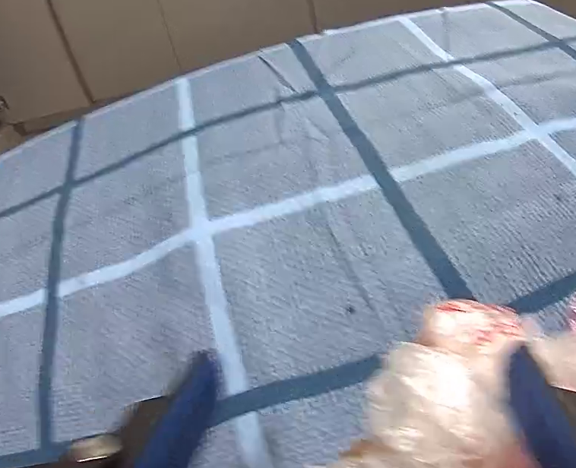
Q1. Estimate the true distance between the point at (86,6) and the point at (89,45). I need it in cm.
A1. 13.7 cm

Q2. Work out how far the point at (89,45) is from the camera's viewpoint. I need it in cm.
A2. 131.7 cm

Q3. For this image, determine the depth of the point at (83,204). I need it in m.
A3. 0.310 m

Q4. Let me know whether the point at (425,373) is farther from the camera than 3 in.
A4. yep

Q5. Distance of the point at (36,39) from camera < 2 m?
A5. yep

